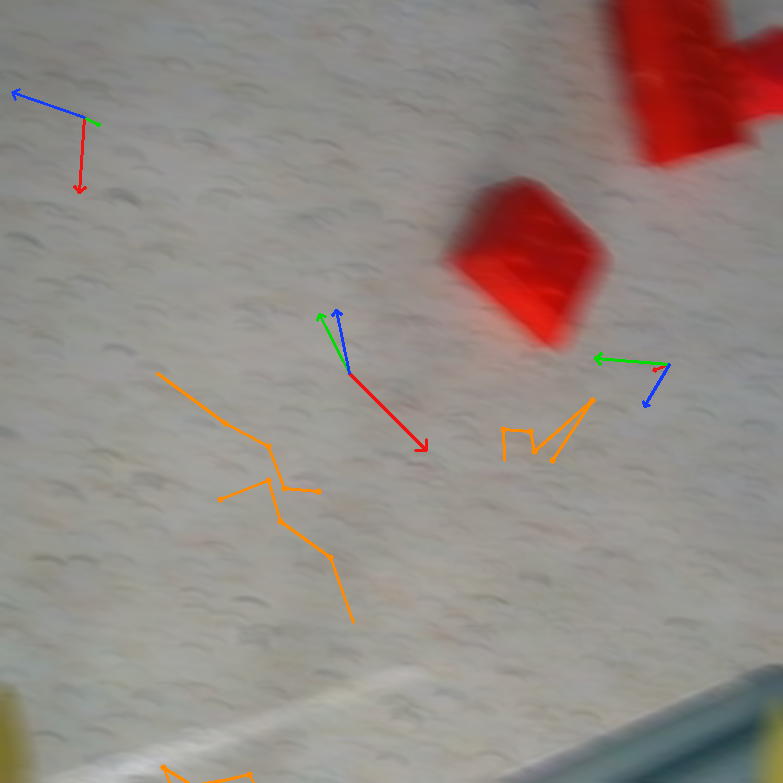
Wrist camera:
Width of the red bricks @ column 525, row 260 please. approximately 4.4cm
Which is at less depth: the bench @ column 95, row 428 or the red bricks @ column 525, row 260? the bench
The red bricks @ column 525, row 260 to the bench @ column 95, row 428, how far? approximately 13.4cm
